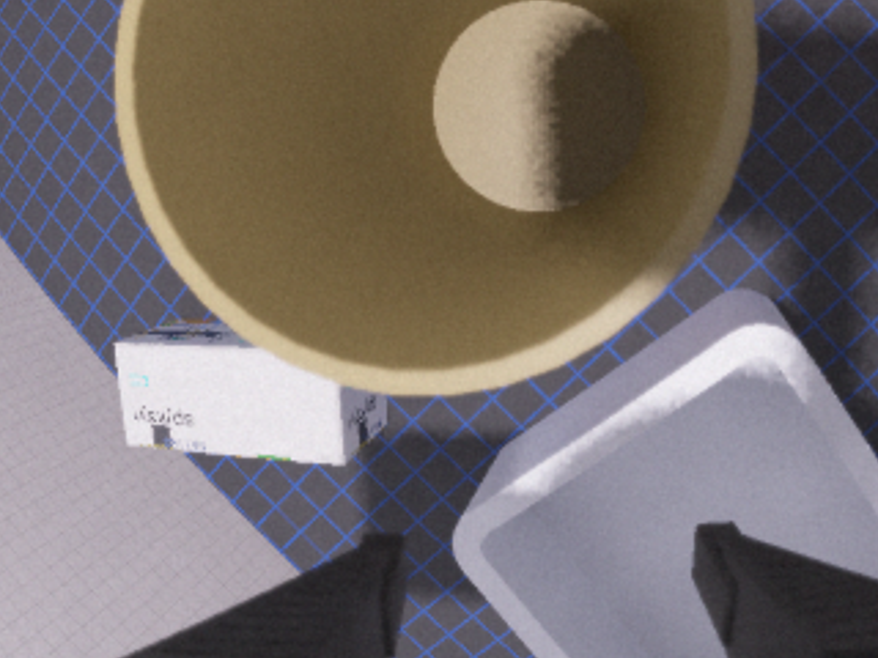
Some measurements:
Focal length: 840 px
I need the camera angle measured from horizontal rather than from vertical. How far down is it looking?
Approximately 70°.
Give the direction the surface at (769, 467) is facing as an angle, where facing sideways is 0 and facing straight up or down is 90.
Approximately 90°.
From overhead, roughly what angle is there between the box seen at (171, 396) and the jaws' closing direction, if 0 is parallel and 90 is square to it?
Approximately 0°.
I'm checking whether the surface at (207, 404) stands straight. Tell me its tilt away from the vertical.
Approximately 90°.
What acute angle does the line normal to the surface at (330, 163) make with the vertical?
Approximately 83°.
